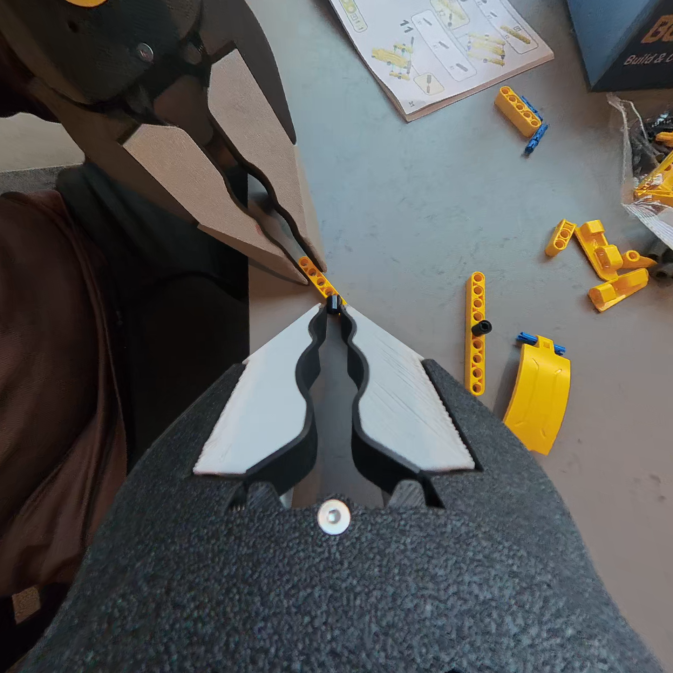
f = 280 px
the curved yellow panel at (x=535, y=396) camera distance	14.2 centimetres
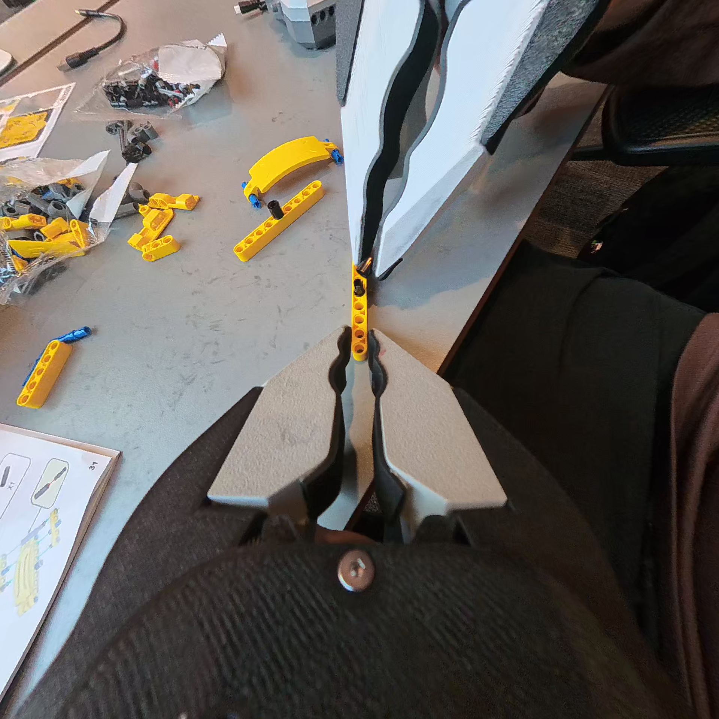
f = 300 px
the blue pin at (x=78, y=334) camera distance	18.3 centimetres
